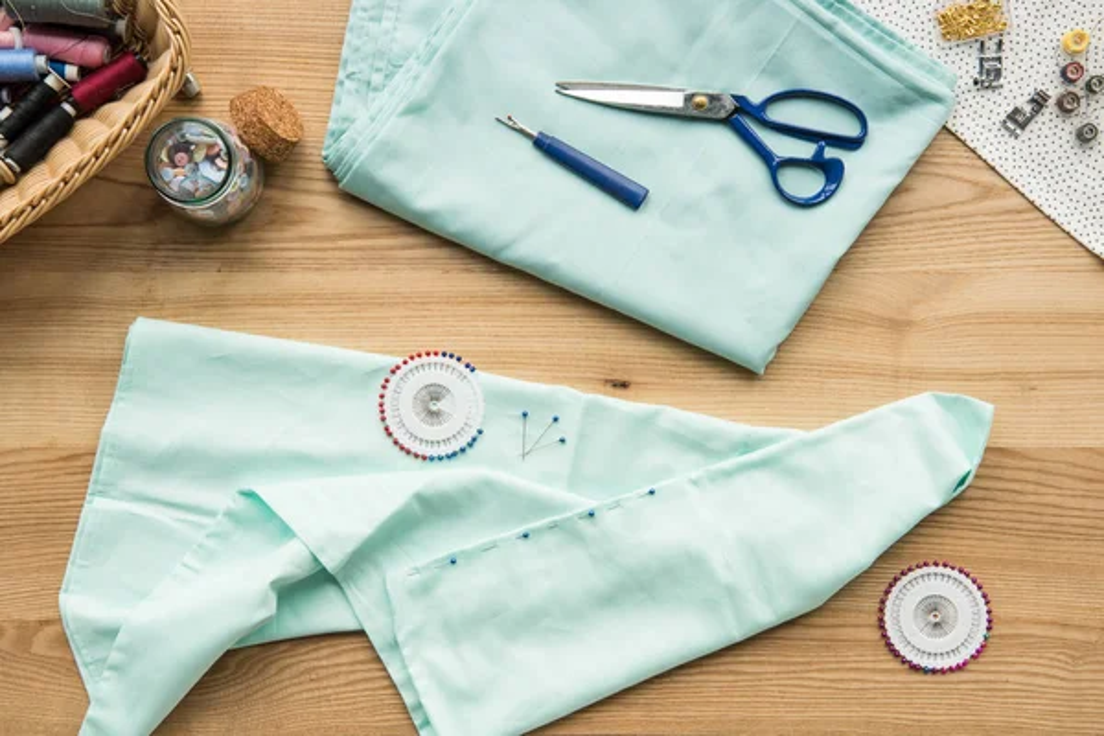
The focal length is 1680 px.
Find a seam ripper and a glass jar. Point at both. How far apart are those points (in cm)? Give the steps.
Seam ripper: at (584, 166), depth: about 119.9 cm
Glass jar: at (205, 170), depth: about 117.6 cm
Offset in the image plane: about 26.6 cm
Depth offset = 119.9 - 117.6 = 2.3 cm
Distance = sqrt(offset in the image plane^2 + depth offset^2) = sqrt(26.6^2 + 2.3^2) = 26.7 cm
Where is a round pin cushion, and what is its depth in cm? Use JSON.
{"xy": [935, 617], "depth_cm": 122.1}
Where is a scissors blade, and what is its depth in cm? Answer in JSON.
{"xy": [650, 98], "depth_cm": 119.9}
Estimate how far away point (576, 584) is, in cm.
120.7
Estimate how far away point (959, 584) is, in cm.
122.6
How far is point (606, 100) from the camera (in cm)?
120.0
